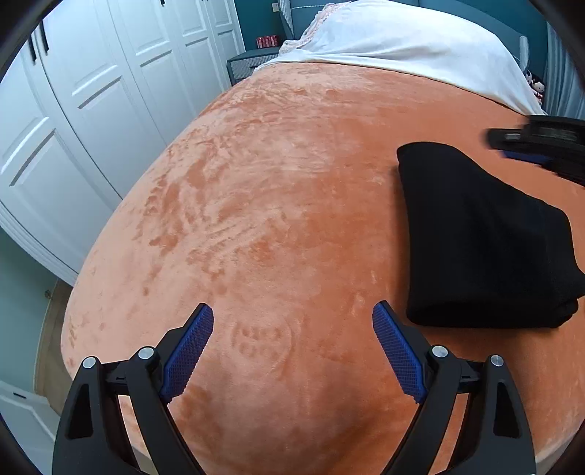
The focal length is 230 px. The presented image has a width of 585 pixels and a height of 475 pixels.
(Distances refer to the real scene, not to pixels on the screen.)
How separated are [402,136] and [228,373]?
0.424 metres

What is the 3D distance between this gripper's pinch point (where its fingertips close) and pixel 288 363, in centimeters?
6.7

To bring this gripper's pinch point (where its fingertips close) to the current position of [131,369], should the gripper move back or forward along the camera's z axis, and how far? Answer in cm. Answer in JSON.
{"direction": "back", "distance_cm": 7.5}

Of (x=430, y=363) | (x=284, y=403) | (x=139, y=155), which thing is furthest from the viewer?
(x=139, y=155)

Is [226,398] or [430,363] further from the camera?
[226,398]

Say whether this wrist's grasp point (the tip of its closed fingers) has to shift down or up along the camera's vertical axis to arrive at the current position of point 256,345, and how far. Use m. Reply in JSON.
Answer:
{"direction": "down", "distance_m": 0.048}

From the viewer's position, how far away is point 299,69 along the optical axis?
646 mm

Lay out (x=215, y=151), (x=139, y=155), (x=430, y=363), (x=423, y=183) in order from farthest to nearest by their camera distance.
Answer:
(x=139, y=155) > (x=215, y=151) > (x=423, y=183) > (x=430, y=363)

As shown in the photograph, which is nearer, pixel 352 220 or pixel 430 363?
pixel 430 363

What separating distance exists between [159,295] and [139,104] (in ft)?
3.431

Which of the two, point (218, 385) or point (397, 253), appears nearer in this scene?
point (218, 385)

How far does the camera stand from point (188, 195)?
0.295 m

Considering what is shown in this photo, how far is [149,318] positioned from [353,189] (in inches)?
10.96

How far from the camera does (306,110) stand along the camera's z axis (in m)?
0.414

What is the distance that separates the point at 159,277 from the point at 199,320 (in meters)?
0.163

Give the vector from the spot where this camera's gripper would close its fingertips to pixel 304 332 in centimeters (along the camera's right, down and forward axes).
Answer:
(0.9, 3.7, 4.8)

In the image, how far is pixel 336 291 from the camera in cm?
19.8

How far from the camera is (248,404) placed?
0.145 meters

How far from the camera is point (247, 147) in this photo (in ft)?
1.140

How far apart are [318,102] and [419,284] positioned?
45.3 cm

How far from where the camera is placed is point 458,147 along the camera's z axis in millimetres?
311

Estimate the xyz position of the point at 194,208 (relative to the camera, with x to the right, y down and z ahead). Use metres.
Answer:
(-0.132, -0.050, 0.279)

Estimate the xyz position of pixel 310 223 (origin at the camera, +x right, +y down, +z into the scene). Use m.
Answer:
(0.018, -0.025, 0.245)

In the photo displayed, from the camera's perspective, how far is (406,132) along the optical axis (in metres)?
0.343

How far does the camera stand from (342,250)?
0.221 m

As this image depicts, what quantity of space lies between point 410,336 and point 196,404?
0.175 meters

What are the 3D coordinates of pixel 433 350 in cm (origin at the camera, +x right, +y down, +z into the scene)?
(5.4, 4.0, 6.9)
